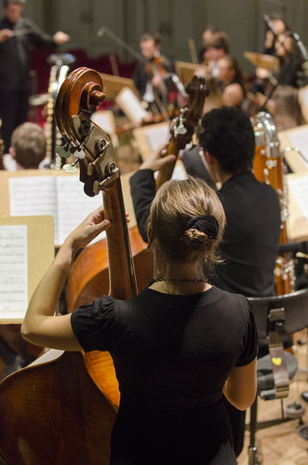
> Quick one: depth of the music stand near column 116, row 86? Tell me briefly.
The music stand near column 116, row 86 sits about 15.9 feet away.
> Quick one: depth of the necklace chain near column 173, row 279? Tell me briefly.
The necklace chain near column 173, row 279 sits about 5.3 feet away.
> Quick one: depth of the female double bass player near column 165, row 335? Tell me briefly.
The female double bass player near column 165, row 335 sits about 5.1 feet away.
> Quick one: depth of the sheet music near column 53, row 202? Tell me briefly.
The sheet music near column 53, row 202 sits about 8.3 feet away.
> Quick one: depth of the seated musician near column 239, row 213? Tell me briefly.
The seated musician near column 239, row 213 sits about 6.6 feet away.
> Quick one: depth of point column 82, row 273? Tell me briefly.
Point column 82, row 273 sits about 7.4 feet away.
